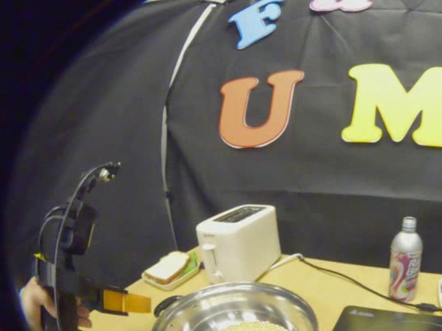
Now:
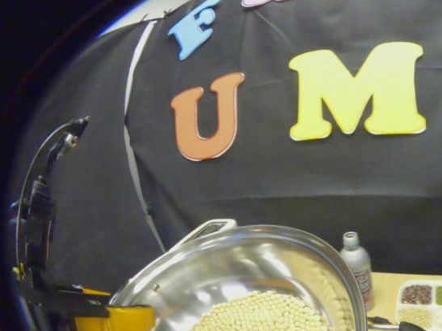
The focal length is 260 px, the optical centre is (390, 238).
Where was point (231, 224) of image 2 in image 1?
[270, 210]
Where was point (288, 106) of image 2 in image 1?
[344, 109]
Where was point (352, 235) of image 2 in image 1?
[410, 219]
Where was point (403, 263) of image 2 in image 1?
[435, 265]
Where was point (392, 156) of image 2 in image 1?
[433, 165]
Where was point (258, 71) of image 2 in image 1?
[318, 72]
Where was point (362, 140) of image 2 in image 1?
[408, 148]
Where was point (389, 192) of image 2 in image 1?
[427, 198]
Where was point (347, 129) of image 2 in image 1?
[396, 138]
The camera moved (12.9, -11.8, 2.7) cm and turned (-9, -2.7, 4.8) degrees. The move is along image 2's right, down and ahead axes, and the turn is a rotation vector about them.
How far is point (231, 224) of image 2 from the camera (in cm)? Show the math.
In image 1: (270, 210)
Lens distortion: too large to triangulate
Depth by eye ≈ 61.0 cm
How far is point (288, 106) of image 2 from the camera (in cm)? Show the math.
In image 1: (344, 109)
Lens distortion: too large to triangulate
Depth by eye ≈ 57.9 cm
